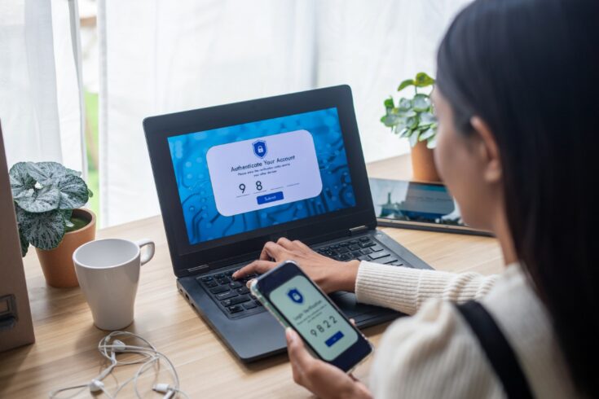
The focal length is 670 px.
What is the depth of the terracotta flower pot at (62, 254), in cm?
109.5
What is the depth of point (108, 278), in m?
0.98
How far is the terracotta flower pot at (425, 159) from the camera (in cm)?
147.6
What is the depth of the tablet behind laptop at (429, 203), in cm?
134.8
